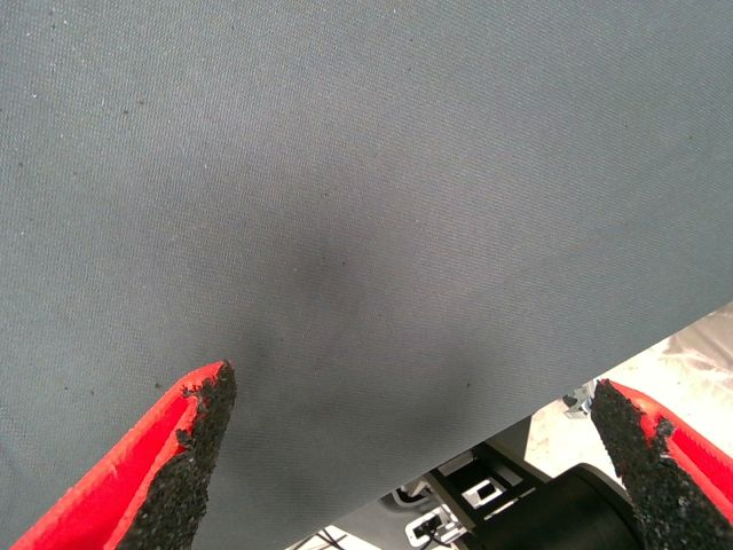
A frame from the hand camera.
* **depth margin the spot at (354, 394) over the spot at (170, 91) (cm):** 4
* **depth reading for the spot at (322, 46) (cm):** 13
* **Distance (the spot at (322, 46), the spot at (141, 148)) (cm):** 6
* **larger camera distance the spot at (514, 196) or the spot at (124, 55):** spot at (514, 196)
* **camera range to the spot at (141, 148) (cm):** 12
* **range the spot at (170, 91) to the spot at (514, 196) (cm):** 12
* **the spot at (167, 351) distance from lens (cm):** 14
